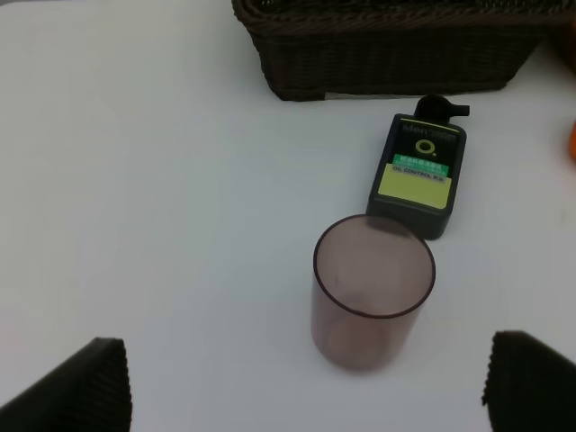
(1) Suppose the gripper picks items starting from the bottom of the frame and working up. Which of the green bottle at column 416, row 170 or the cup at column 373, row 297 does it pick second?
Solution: the green bottle
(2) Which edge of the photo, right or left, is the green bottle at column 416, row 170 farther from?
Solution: left
